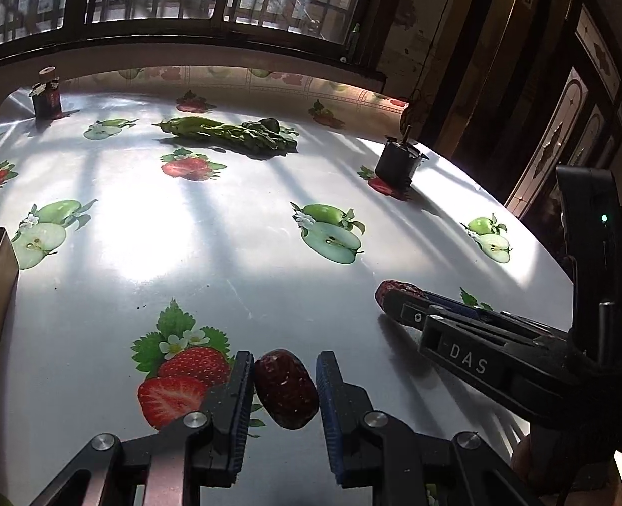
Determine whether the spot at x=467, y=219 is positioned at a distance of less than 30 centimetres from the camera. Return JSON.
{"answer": false}
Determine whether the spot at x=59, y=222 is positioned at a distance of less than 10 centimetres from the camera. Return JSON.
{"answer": false}
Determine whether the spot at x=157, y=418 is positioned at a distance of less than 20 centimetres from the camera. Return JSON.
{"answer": true}
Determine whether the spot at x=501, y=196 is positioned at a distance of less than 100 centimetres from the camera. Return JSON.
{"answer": false}
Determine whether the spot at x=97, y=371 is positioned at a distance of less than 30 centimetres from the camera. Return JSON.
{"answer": true}
